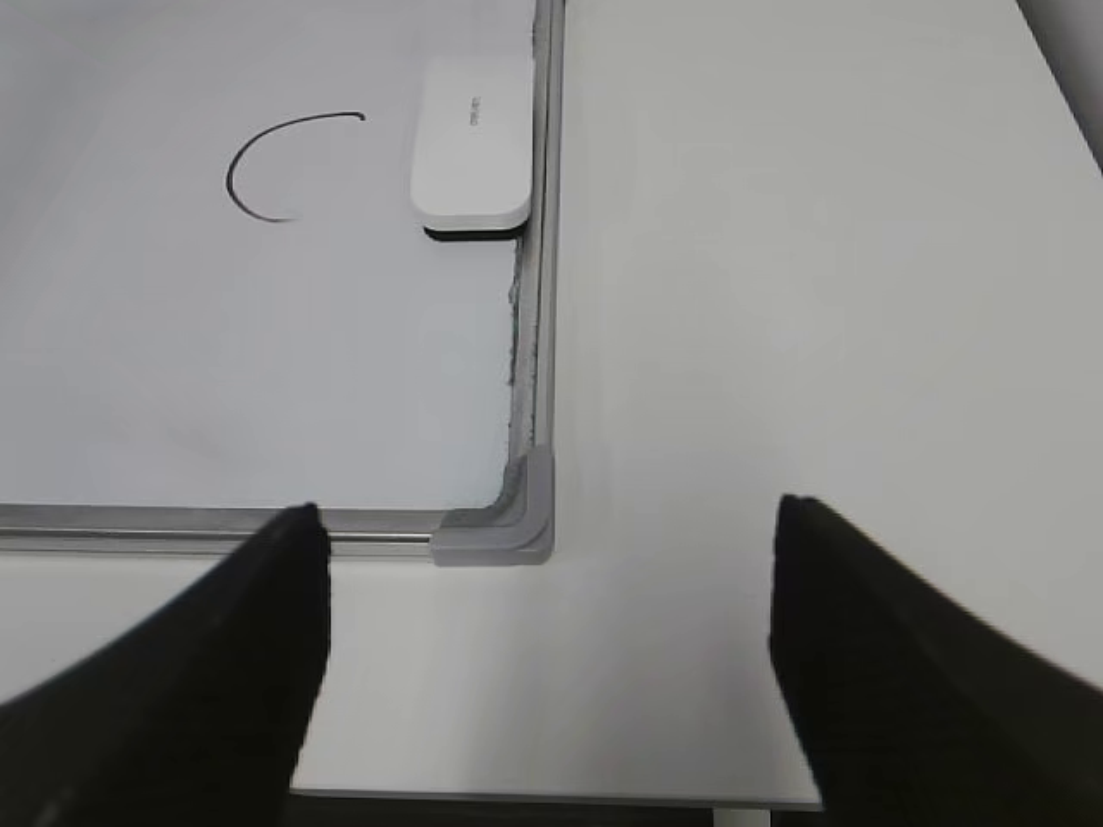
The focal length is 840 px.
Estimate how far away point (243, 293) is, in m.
0.42
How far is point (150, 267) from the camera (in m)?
0.43
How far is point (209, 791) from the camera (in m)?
0.08
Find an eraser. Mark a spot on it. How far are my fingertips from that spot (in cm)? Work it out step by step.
Where the fingertips would meet: at (547, 559), depth ≈ 12.1 cm
Eraser: at (474, 142), depth ≈ 45.3 cm
Forward = object depth - fingertip depth = 45.3 - 12.1 = 33.2 cm
Right of the fingertips ≈ -4.2 cm
Down from the fingertips ≈ -15.4 cm
Total distance = √(forward² + right² + down²) = √(33.2² + (-4.2)² + (-15.4)²) = 36.8 cm
